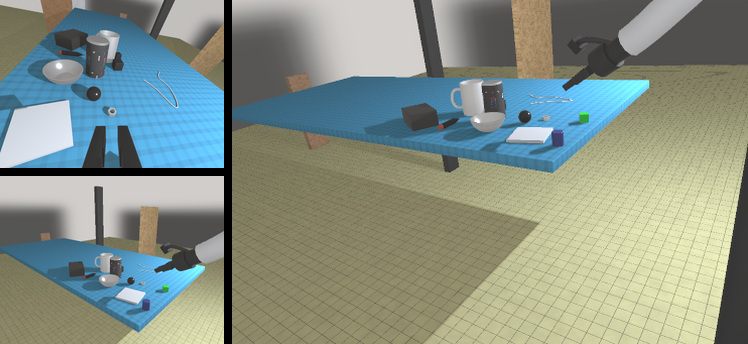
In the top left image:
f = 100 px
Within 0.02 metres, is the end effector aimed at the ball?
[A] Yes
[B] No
[B] No
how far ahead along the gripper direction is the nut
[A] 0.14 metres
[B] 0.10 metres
[A] 0.14 metres
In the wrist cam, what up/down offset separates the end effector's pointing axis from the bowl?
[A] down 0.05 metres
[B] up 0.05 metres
[B] up 0.05 metres
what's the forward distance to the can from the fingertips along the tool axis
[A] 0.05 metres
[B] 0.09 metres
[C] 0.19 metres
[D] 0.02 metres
[C] 0.19 metres
